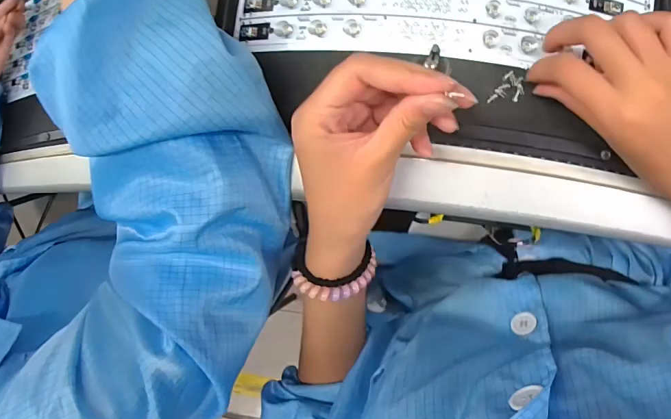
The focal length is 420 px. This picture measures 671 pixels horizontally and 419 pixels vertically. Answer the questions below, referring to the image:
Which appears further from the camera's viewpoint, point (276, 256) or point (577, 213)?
point (276, 256)

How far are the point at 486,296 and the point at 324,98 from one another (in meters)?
0.203

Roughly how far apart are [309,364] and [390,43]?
10.03 inches

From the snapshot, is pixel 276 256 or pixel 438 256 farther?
pixel 438 256

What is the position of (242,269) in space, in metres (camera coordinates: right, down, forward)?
(-0.064, 0.037, 0.276)

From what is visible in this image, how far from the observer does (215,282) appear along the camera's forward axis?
264 millimetres

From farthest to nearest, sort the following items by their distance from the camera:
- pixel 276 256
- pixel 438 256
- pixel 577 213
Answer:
pixel 438 256 > pixel 276 256 > pixel 577 213

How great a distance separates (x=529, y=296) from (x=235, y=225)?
225 mm

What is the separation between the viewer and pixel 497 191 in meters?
0.264

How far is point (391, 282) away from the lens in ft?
1.681

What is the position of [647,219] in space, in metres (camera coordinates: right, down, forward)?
(0.213, -0.001, 0.234)

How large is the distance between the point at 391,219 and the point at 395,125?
293 millimetres

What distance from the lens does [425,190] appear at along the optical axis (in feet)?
0.907

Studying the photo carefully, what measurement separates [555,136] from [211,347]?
0.263m

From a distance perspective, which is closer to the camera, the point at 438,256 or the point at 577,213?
the point at 577,213

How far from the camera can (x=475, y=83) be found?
26.0cm

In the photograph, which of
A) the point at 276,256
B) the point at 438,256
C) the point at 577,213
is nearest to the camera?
the point at 577,213

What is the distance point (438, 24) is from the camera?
25.9 centimetres

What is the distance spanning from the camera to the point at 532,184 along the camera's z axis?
0.257 m

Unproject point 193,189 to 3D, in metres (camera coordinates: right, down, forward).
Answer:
(-0.088, -0.015, 0.248)

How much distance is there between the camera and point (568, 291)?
0.285 m

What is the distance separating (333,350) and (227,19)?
27.0cm

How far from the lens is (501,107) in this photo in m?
0.258
